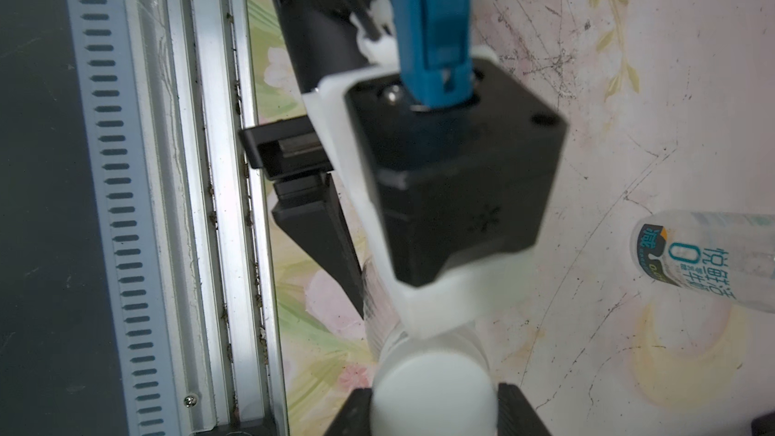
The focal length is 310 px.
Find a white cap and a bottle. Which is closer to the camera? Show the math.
White cap: pixel (434, 403), depth ≈ 9.1 cm
Bottle: pixel (772, 262), depth ≈ 21.8 cm
Compare the depths: 9.1 < 21.8
Closer to the camera: white cap
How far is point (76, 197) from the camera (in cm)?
25.5
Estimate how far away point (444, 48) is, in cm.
4.6
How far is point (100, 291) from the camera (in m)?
0.263
